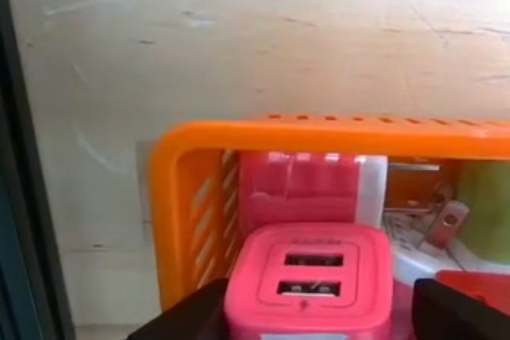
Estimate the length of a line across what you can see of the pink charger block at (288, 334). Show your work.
Physical span: about 2.9 cm
Edges: (230, 334), (389, 334)
Span in pixels = 389 - 230 = 159 px
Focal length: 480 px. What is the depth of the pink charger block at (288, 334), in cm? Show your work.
Distance = focal length * physical span / span in pixels = 480 * 2.9 / 159 = 8.8 cm
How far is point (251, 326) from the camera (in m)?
0.085
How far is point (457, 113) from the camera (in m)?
0.128
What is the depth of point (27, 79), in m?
0.123
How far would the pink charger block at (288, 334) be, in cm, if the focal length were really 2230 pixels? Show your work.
Distance = focal length * physical span / span in pixels = 2230 * 2.9 / 159 = 40.7 cm
